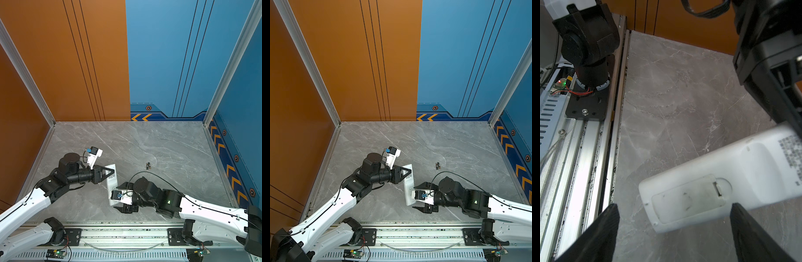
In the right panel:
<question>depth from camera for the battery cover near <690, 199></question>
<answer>0.120 m</answer>
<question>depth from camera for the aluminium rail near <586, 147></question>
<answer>0.282 m</answer>
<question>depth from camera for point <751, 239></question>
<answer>0.073 m</answer>
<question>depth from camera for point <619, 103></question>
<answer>0.344 m</answer>
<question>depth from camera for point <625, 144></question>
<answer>0.301 m</answer>
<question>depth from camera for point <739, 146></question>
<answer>0.110 m</answer>
